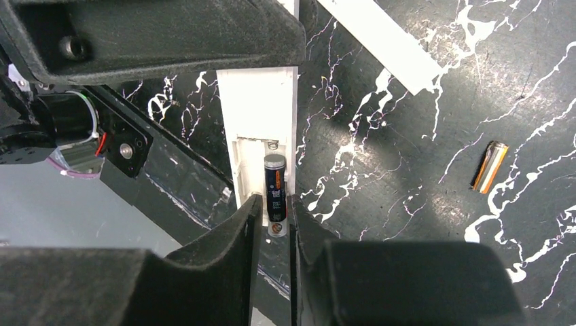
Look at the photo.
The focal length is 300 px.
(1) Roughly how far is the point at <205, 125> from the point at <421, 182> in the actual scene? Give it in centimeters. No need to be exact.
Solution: around 23 cm
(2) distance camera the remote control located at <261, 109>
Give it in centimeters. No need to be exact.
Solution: around 12 cm
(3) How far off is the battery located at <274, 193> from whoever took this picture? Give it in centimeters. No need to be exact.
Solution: around 14 cm
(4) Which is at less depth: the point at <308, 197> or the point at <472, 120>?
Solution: the point at <472, 120>
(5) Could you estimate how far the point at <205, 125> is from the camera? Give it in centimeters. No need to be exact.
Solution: around 33 cm
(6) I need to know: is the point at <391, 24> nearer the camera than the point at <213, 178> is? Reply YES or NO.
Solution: YES
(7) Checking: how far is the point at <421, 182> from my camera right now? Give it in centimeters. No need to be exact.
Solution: around 26 cm
